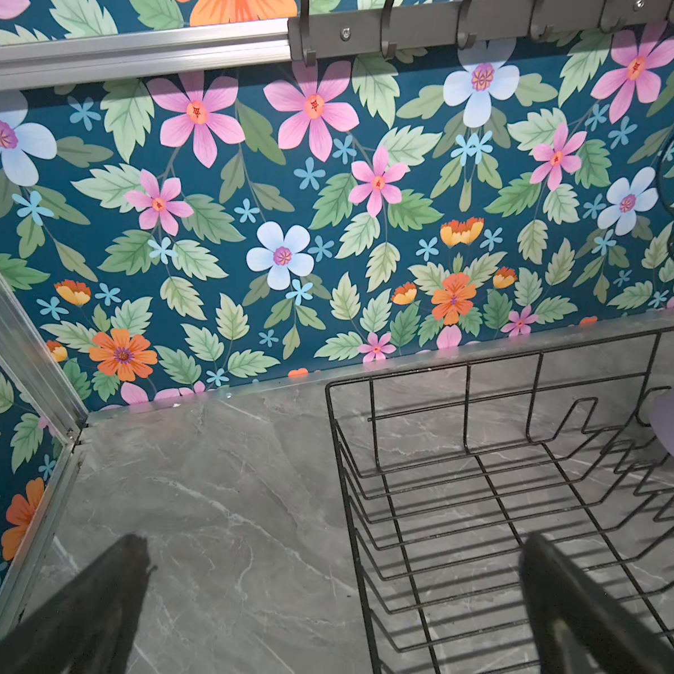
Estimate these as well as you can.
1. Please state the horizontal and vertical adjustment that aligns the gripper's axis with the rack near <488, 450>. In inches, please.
Right 7.3 inches and down 8.5 inches.
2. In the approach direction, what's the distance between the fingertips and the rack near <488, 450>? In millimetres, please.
277 millimetres.
